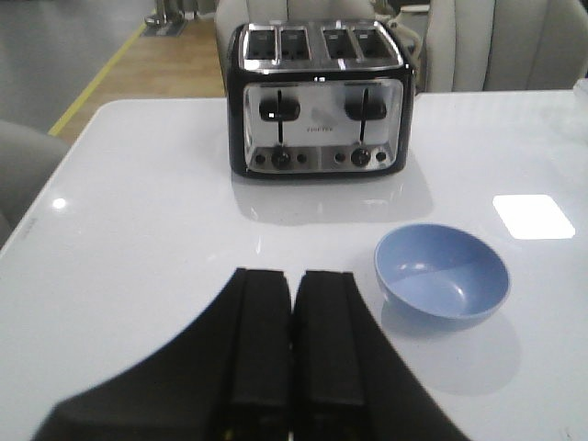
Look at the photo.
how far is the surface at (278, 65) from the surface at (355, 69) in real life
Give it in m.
0.100 m
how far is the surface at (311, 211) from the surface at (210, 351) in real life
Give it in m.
0.548 m
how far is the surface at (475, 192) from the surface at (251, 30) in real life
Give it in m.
0.425 m
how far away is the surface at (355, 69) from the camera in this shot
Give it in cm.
58.8 cm
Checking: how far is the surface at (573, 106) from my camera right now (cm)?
88.0 cm
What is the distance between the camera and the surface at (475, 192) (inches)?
26.0 in
